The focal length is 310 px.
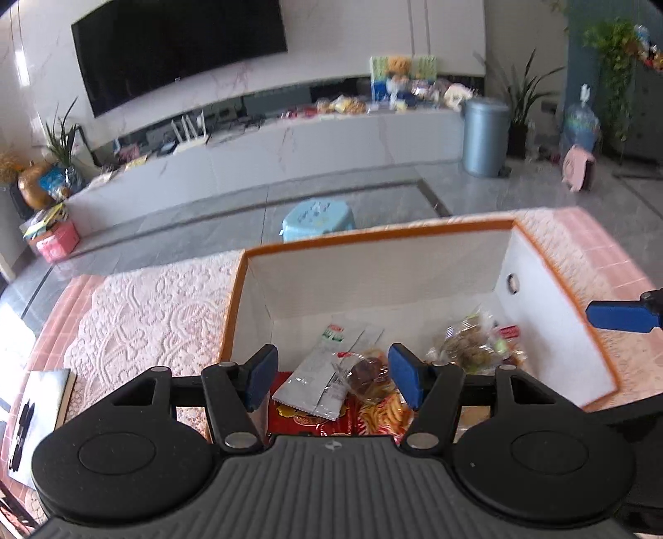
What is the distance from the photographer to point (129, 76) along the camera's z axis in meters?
1.128

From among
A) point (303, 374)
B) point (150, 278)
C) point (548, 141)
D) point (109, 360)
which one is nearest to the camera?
point (303, 374)

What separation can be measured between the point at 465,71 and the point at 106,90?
6.812ft

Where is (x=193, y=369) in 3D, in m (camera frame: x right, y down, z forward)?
(-0.165, 0.110, 0.328)

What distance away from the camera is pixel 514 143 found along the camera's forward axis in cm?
150.4

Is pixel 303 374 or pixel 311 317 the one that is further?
pixel 311 317

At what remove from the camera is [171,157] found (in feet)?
4.525

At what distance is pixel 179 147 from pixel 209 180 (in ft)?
0.887

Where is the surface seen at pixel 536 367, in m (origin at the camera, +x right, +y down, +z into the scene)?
(0.216, 0.096, 0.263)

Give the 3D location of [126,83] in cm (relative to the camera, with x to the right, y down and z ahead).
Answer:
(-112.6, -105.4, 114.6)

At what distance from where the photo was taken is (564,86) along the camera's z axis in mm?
1380

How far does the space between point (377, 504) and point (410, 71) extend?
5.992ft

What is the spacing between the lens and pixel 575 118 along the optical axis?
138.2cm

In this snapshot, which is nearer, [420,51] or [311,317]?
[311,317]

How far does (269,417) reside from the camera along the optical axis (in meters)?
0.258

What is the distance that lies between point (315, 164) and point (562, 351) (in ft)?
4.897

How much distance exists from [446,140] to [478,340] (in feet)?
5.005

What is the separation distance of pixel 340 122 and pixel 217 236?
802 millimetres

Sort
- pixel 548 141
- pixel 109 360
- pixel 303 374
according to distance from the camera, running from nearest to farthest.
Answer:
pixel 303 374 < pixel 109 360 < pixel 548 141

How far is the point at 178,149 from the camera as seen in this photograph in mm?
1417

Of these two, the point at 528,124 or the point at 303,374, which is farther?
the point at 528,124

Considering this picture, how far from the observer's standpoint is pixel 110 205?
147.7cm

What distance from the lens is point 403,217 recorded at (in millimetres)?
1223
